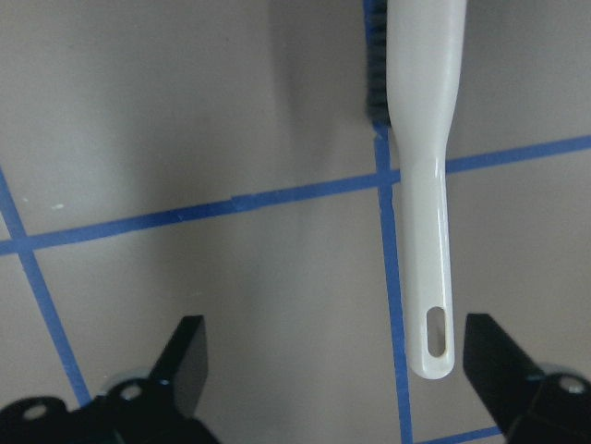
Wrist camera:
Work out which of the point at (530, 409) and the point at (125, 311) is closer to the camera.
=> Closer: the point at (530, 409)
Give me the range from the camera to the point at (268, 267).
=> I'd estimate 30.4 cm.
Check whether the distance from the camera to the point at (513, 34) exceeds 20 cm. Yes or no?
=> yes
